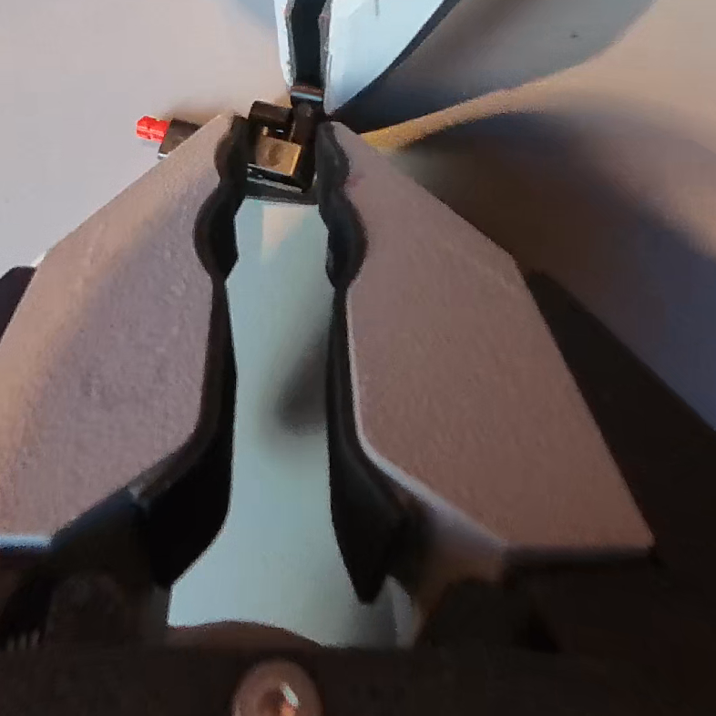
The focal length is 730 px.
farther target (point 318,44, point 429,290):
Point 318,44.
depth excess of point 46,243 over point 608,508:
77 mm.
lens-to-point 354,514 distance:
80 mm.
